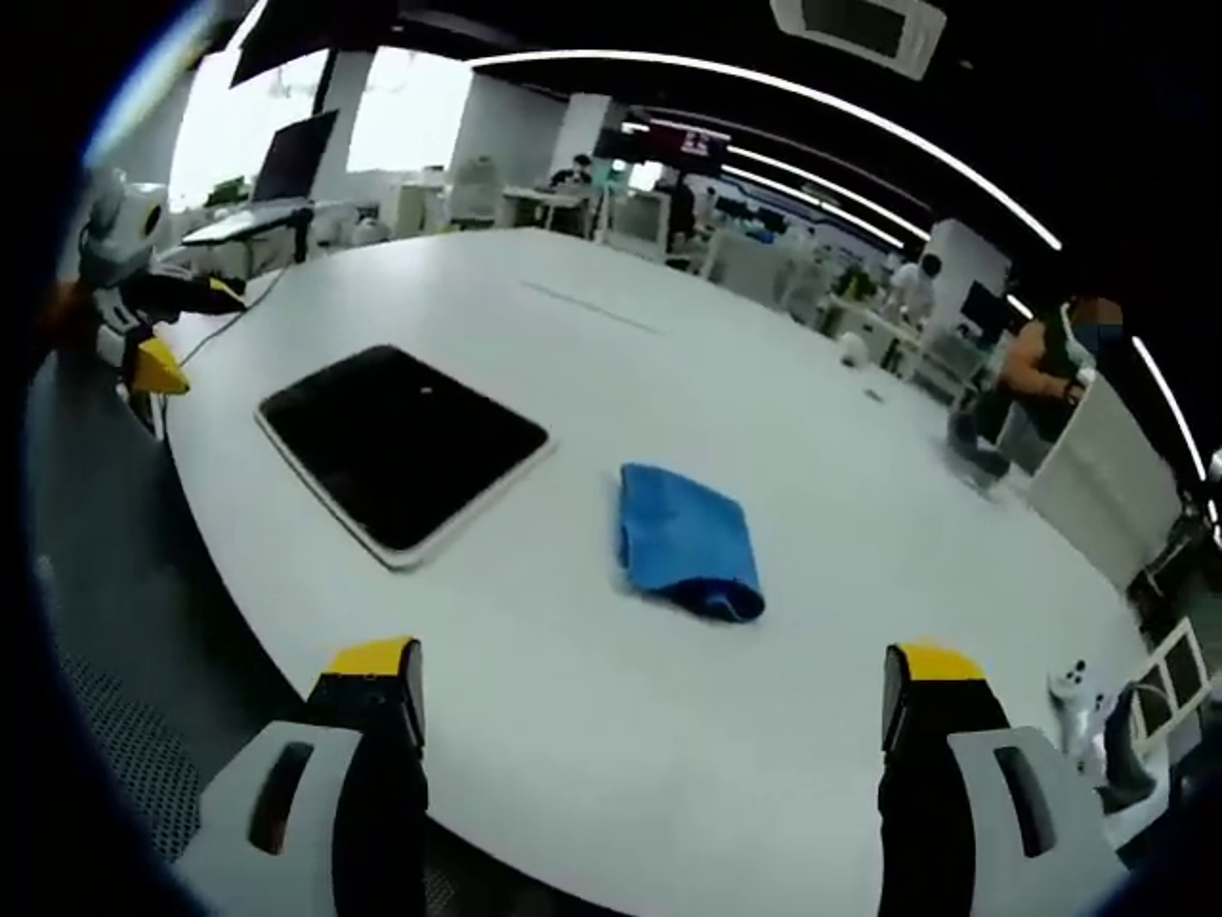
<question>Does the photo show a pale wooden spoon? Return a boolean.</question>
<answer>False</answer>
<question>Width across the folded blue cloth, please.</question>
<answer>About 9.1 cm.</answer>
